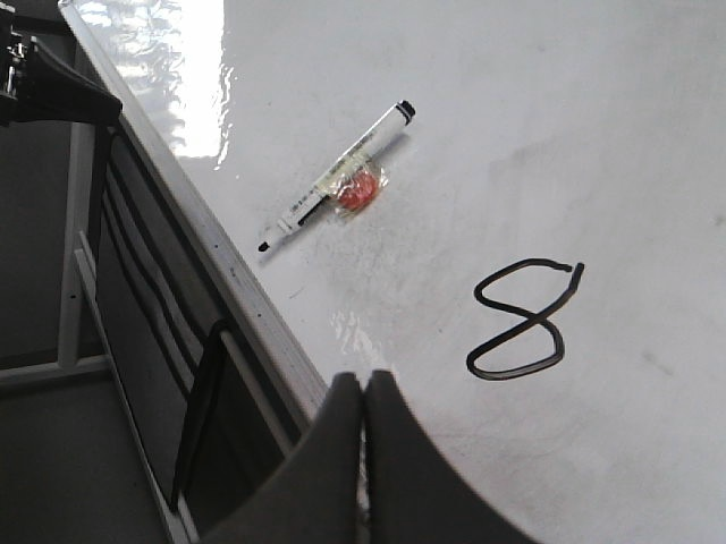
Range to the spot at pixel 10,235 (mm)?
Roughly 1001 millimeters
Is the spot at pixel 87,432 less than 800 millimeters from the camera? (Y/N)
N
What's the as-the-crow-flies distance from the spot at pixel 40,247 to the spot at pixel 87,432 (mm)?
Roughly 397 millimeters
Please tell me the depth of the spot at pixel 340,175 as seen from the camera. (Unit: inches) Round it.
Roughly 15 inches
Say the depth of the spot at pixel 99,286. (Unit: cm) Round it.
Roughly 86 centimeters
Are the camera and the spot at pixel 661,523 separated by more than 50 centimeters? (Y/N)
N
